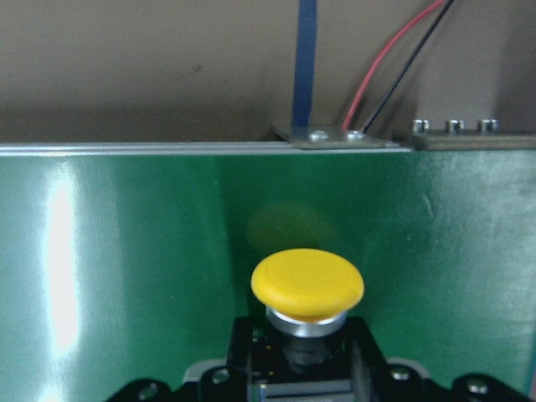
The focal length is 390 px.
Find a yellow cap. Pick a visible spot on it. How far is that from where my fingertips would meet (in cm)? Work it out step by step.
Where the fingertips would meet: pixel (298, 341), depth ≈ 16.0 cm
Yellow cap: pixel (307, 284), depth ≈ 13.7 cm
Ahead = object depth - fingertip depth = 13.7 - 16.0 = -2.3 cm
Right of the fingertips ≈ 0.2 cm
Down from the fingertips ≈ -2.8 cm
Total distance = √(ahead² + right² + down²) = √((-2.3)² + 0.2² + (-2.8)²) = 3.6 cm
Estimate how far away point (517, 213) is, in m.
0.17
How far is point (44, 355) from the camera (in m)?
0.16
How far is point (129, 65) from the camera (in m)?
0.19
